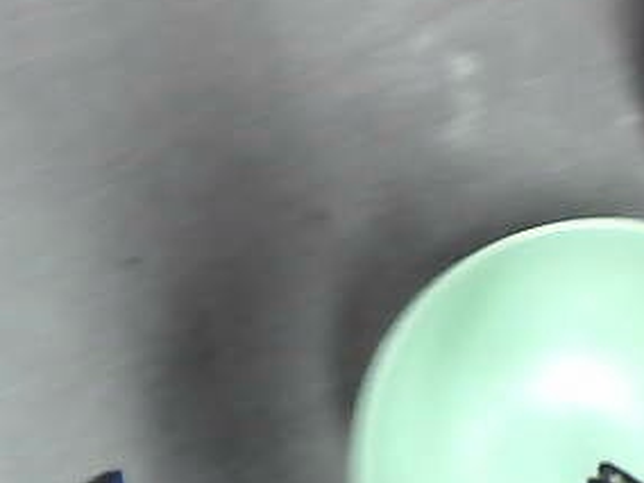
For this image, determine the depth of the spot at <37, 35>. (in centimeters) Roughly is fine. Return JSON.

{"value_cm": 44}

Are the camera and the spot at <132, 1> less than 110 cm apart? Return JSON.

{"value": true}

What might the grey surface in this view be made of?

It looks like brushed or worn metal, though the blur makes it hard to be certain.

Could you estimate how far the spot at <411, 137> is from the camera? (in centimeters) Roughly is fine. Return JSON.

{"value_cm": 41}

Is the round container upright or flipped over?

Upright, open side up

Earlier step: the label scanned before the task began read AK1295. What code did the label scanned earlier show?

The label scanned earlier read AK1295.

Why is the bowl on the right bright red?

The bowl isn't red; it is a pale mint green.

distance camera the green bowl @ <570, 386>
(in centimeters) Roughly is fine. Return JSON.

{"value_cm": 36}

